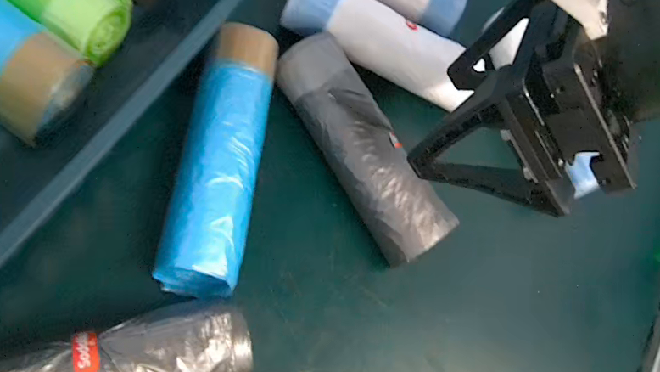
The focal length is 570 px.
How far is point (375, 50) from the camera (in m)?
0.39
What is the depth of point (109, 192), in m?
0.32
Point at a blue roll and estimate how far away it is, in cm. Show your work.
Position in the image: (207, 221)
Endpoints: (183, 153), (256, 170)
Size in the image = √((256 - 183)² + (170 - 153)²) = 75 px
Physical size ≈ 4.0 cm
Distance from the camera = focal length × physical size / size in the image = 570 × 4.0 / 75 = 30.4 cm
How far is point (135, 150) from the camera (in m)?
0.34
